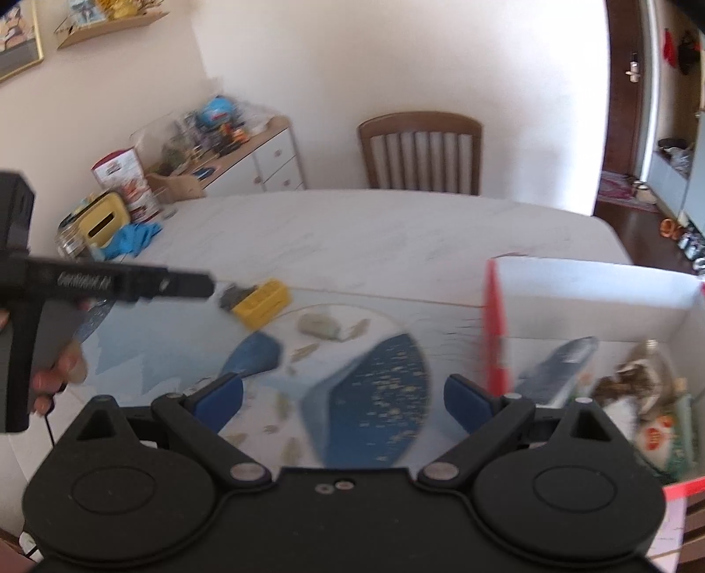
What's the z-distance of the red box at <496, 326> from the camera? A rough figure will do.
24 cm.
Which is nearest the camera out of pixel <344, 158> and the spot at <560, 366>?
The spot at <560, 366>.
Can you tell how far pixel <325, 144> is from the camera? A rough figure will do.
128 cm.
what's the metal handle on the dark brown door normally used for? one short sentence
it's used to open and close the door.
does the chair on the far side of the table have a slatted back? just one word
yes
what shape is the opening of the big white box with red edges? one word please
rectangular
